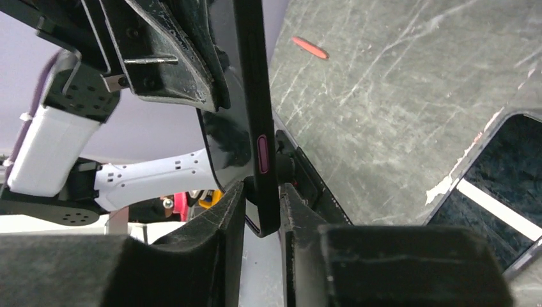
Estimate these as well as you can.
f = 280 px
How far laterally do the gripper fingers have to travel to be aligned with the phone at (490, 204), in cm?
18.7 centimetres right

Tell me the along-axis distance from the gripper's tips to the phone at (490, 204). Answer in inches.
1.4 inches

